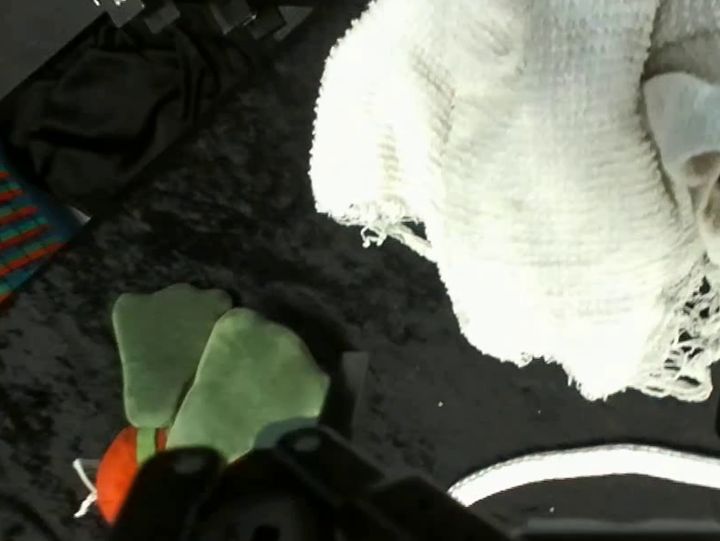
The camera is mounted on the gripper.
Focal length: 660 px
I'd like the distance from the camera to the point at 295,81.
Answer:
0.305 m
Estimate how far from the lens the point at 119,138 is.
Answer:
1.362 m
What depth would a depth sensor at the camera report for the point at 189,52?
Answer:
1.283 m
Next: the point at 31,308 or the point at 673,490, which is closer to the camera?
Answer:
the point at 673,490
